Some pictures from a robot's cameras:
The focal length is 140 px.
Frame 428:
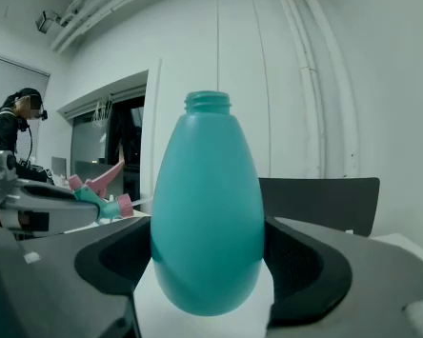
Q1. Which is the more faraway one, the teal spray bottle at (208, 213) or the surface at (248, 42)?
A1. The surface at (248, 42)

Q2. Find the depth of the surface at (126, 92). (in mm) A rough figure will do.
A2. 1278mm

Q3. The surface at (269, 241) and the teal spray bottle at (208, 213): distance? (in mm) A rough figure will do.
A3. 42mm

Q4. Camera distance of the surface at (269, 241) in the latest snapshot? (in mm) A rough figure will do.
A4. 75mm

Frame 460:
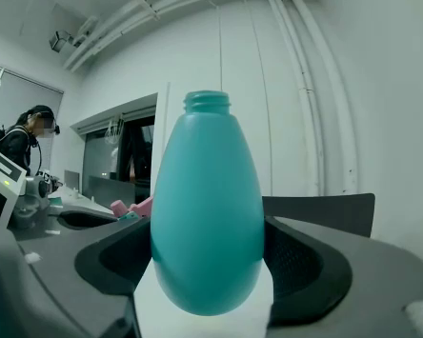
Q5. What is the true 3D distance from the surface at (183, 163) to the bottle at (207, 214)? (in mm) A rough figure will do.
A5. 25mm

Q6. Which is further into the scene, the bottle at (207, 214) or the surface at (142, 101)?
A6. The surface at (142, 101)

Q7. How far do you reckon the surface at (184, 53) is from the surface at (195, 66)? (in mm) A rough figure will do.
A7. 264mm

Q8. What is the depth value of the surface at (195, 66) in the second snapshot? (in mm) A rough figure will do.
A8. 1030mm

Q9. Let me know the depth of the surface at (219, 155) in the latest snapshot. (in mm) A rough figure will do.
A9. 64mm

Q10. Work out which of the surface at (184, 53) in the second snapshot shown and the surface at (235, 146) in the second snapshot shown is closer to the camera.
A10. The surface at (235, 146) in the second snapshot shown

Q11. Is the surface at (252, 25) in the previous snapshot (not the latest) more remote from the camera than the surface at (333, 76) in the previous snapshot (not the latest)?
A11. Yep

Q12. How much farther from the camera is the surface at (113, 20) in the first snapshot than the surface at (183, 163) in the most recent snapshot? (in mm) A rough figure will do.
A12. 1117mm

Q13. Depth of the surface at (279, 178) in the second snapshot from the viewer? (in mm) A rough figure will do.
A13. 817mm

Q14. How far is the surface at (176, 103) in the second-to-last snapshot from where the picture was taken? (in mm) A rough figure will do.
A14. 924mm

